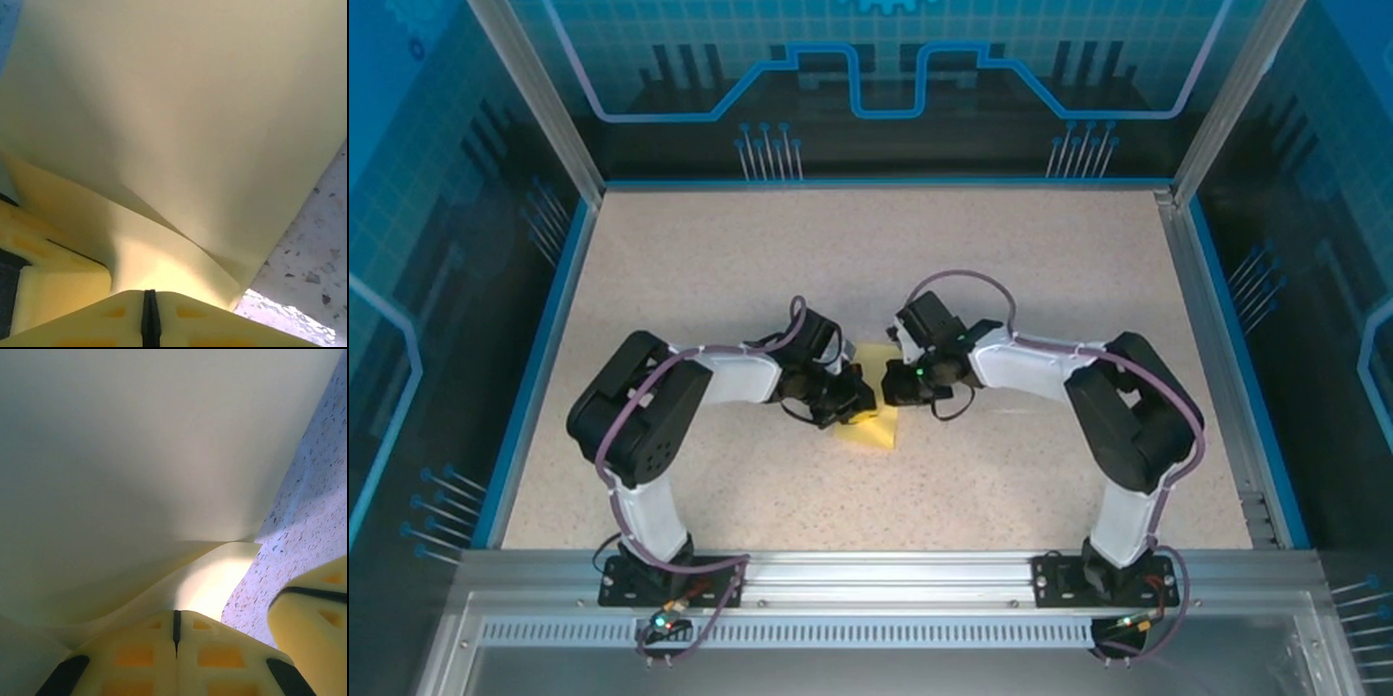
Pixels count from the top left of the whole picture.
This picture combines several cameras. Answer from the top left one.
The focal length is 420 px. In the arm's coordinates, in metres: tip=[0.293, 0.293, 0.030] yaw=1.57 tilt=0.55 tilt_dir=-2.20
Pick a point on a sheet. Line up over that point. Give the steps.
Sheet: at (228, 37)
Where the gripper would land: (185, 274)
Gap right in the image: about 0.011 m
Gap up in the image: about 0.062 m
Image right, in the arm's axes = (cos(yaw), sin(yaw)) = (cos(1.57), sin(1.57)) = (0.001, 1.000)
Image up, in the arm's axes = (-sin(yaw), cos(yaw)) = (-1.000, 0.001)
Move = gap right * image right + gap up * image up = 0.011 * (0.001, 1.000) + 0.062 * (-1.000, 0.001) = (-0.062, 0.011) m
Goal = tip + move = (0.293, 0.293) + (-0.062, 0.011) = (0.231, 0.304) m
Length of the move = sqrt((-0.062)^2 + 0.011^2) = 0.063 m
Lined up before moving (within 0.02 m)? 0.063 >= 0.02, so no
